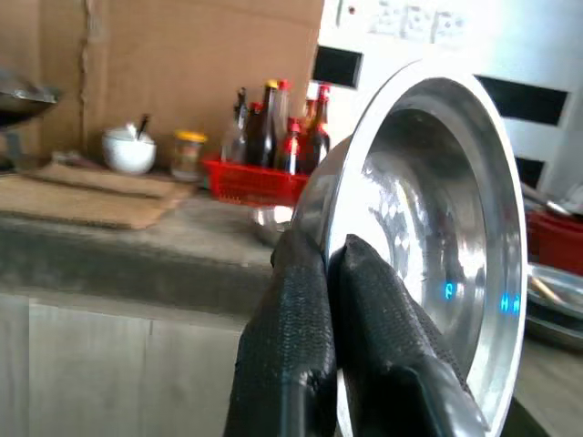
**Question:** Who's closer to the camera, pixel (135, 137) or pixel (79, 378)?
A) pixel (135, 137)
B) pixel (79, 378)
**Answer:** B

**Question:** Who's closer to the camera, pixel (125, 242) or pixel (188, 234)?
A) pixel (125, 242)
B) pixel (188, 234)
**Answer:** A

**Question:** distance from camera to pixel (45, 320)?
A) 47.2 centimetres
B) 30.6 centimetres
**Answer:** A

**Question:** How far back from the lens is pixel (94, 289)?
A) 95.5 centimetres
B) 46.6 centimetres
**Answer:** B

**Question:** Estimate how far from the lens pixel (49, 275) is.
A) 9.8 centimetres
B) 46.0 centimetres
C) 21.2 centimetres
D) 4.5 centimetres
**Answer:** B

**Question:** What's the straight distance from pixel (135, 137) over to pixel (49, 275)?
A) 49.9 centimetres
B) 11.3 centimetres
C) 23.7 centimetres
D) 5.4 centimetres
**Answer:** A

**Question:** Between pixel (79, 378) and pixel (188, 234), how far is it?
A) 23.7 centimetres
B) 50.1 centimetres
C) 106.1 centimetres
D) 224.4 centimetres
**Answer:** A

